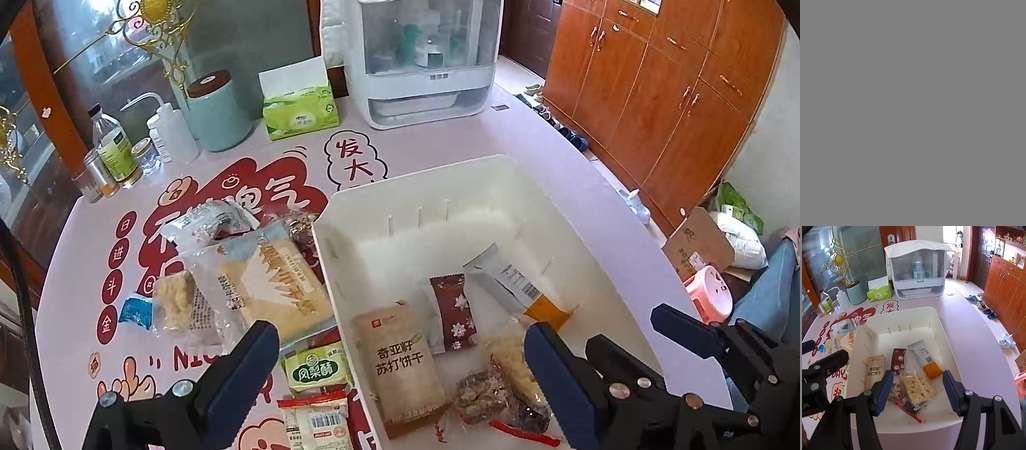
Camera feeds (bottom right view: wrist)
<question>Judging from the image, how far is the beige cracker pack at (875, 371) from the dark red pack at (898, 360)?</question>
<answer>About 73 millimeters</answer>
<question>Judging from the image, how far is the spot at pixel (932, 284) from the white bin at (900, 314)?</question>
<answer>About 250 millimeters</answer>
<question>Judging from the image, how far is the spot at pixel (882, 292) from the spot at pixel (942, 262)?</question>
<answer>About 335 millimeters</answer>
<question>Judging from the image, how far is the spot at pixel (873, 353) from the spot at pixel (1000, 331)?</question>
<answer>About 1753 millimeters</answer>
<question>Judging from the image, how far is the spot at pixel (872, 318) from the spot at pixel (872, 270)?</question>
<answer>About 440 millimeters</answer>
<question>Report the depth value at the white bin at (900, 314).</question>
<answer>About 321 millimeters</answer>
